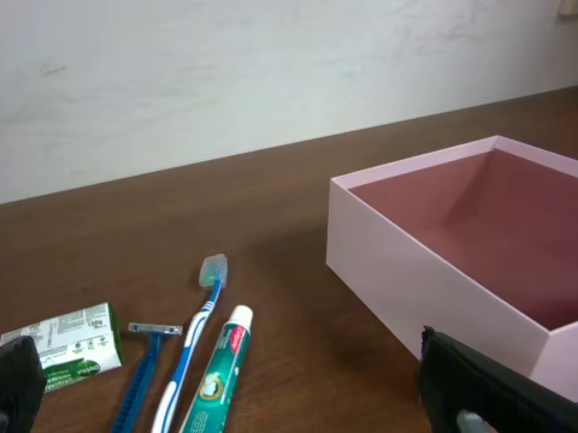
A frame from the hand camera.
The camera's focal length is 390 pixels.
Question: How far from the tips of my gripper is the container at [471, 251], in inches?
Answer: Estimated at 14.5 inches.

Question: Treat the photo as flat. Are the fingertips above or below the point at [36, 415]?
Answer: In the photo, the fingertips are above the point at [36, 415].

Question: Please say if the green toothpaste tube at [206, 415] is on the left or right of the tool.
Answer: Going by the photo, left.

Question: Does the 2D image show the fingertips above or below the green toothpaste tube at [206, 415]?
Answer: The fingertips appear above the green toothpaste tube at [206, 415] in the 2D image.

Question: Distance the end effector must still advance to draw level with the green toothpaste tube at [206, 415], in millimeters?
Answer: The green toothpaste tube at [206, 415] is 94 millimeters ahead.

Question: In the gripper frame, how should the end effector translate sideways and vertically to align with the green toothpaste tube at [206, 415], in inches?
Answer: In the gripper's own frame, pointing the fingers straight at the green toothpaste tube at [206, 415] calls for a shift of 0.6 inches left and 5.8 inches down.

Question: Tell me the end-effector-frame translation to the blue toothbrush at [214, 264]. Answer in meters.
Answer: The hand-frame displacement from the fingertips to the blue toothbrush at [214, 264] is 0.017 meters left, 0.135 meters down and 0.250 meters forward.

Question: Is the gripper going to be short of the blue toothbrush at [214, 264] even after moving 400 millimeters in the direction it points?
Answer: no

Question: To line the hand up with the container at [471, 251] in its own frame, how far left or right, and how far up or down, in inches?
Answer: The in-plane displacement from the gripper axis to the container at [471, 251] amounts to 9.2 inches right and 4.9 inches down.

